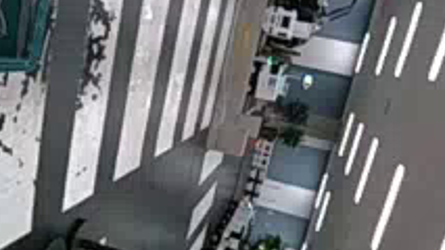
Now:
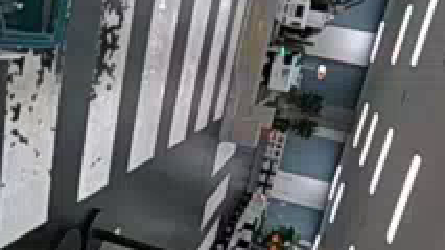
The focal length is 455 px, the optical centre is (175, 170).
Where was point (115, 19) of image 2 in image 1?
[102, 30]
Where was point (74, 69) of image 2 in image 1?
[59, 80]
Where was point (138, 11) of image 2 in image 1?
[125, 22]
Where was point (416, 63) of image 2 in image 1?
[400, 74]
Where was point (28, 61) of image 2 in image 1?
[12, 74]
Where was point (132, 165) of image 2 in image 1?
[118, 174]
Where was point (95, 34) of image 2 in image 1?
[81, 44]
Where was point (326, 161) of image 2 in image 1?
[313, 170]
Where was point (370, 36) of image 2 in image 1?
[355, 47]
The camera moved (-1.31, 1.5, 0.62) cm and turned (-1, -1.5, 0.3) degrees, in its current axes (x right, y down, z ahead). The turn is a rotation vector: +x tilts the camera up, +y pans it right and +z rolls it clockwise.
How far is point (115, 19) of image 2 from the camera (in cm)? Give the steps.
Same point in image 1: (102, 30)
Lens distortion: small
Without the rotation = (102, 30) rotated by (1, 1.5, -0.3) degrees = (113, 22)
Shift in y = 22 - 19 = 3 px, too small to triangulate
Depth ~ 255.6 cm
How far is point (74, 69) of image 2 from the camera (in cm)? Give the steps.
Same point in image 1: (59, 80)
Lens distortion: small
Without the rotation = (59, 80) rotated by (1, 1.5, -0.3) degrees = (71, 73)
Shift in y = 73 - 69 = 4 px, too small to triangulate
Depth ~ 227.0 cm
